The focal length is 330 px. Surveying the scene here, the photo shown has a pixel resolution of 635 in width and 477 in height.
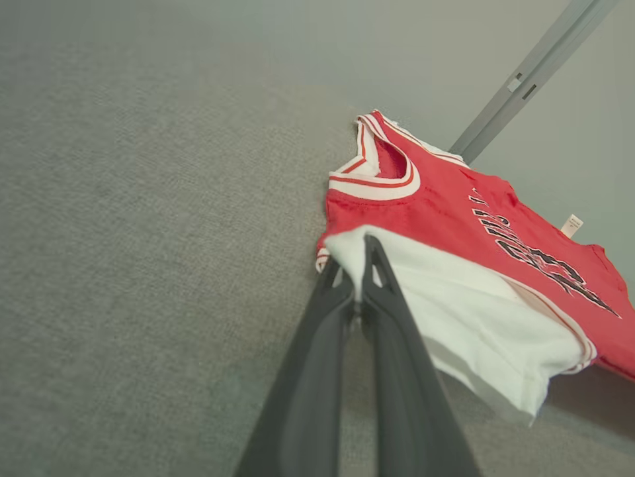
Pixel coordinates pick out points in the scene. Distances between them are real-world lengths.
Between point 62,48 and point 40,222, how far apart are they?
0.15m

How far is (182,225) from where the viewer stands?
0.17 metres

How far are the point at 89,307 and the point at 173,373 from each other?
0.138ft

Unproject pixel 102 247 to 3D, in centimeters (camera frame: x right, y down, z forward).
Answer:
(-9.3, 0.4, 14.7)

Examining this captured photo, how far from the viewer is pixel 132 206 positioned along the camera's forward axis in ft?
0.54

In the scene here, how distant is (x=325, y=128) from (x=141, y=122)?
15.6 centimetres

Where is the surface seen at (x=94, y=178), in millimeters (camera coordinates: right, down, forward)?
(-110, -30, 165)

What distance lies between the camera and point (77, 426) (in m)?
0.11

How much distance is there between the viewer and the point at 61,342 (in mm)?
123

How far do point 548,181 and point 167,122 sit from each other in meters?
0.74

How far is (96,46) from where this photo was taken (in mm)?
234

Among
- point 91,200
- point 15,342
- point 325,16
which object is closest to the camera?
point 15,342

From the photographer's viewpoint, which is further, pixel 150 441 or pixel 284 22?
pixel 284 22

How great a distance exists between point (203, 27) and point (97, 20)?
0.10 metres

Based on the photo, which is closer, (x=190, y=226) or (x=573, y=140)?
(x=190, y=226)

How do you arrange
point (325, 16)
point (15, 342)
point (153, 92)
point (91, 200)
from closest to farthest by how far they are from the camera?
point (15, 342) < point (91, 200) < point (153, 92) < point (325, 16)

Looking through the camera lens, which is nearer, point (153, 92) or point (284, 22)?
point (153, 92)

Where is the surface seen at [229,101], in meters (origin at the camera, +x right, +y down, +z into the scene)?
(-0.069, -0.109, 0.259)

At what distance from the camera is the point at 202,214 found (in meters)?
0.18

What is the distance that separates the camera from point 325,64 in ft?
1.98

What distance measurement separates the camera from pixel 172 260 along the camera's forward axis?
0.16 meters

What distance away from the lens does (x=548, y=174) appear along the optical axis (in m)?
0.64

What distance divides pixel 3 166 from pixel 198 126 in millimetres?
104
